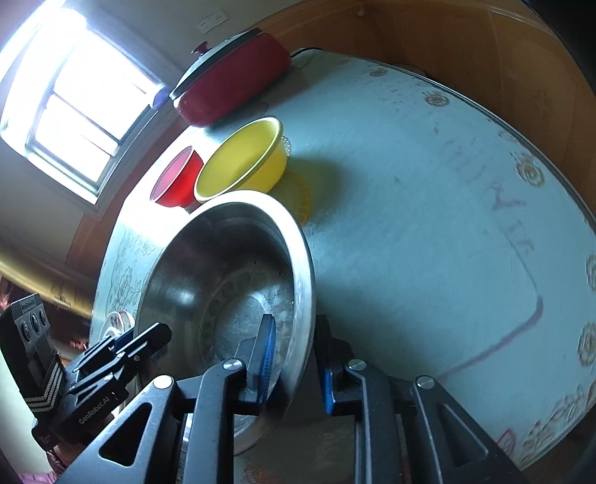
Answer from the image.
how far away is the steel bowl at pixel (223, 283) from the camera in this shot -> 0.184 m
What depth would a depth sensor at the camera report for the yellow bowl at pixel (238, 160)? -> 0.253 m
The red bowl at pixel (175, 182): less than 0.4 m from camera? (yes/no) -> yes
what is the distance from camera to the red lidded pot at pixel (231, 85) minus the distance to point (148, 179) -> -0.286 m
